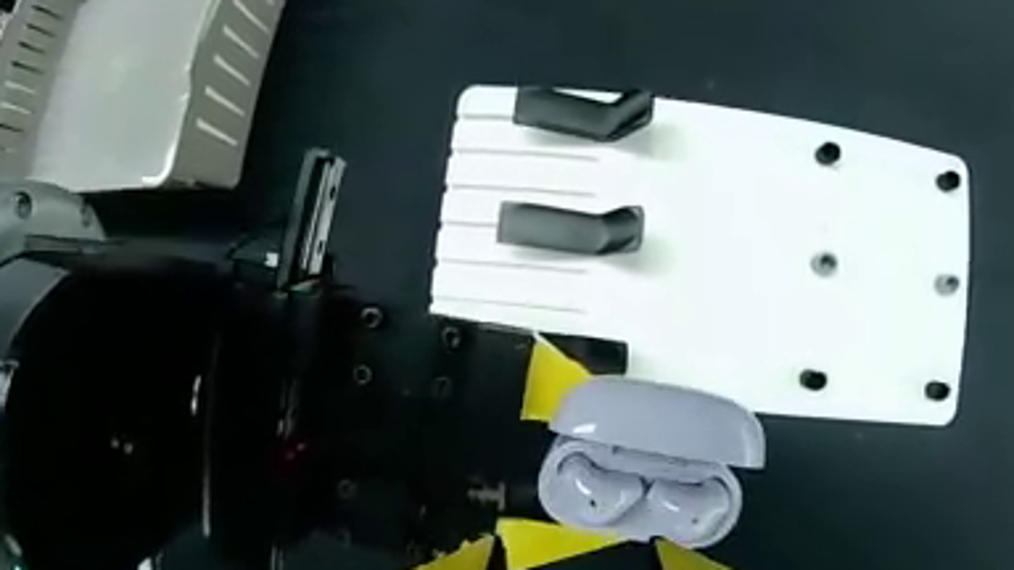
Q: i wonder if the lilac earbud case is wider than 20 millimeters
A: yes
